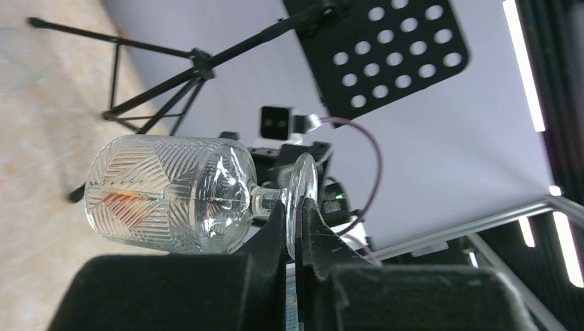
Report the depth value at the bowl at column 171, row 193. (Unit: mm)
About 155mm.
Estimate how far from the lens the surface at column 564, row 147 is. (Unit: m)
Looks like 2.339m.
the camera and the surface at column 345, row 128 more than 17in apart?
Yes
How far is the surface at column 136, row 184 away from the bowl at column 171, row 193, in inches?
Close to 0.8in.
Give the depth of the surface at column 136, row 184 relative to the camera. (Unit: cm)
Estimated at 15.8cm.
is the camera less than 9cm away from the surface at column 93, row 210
No
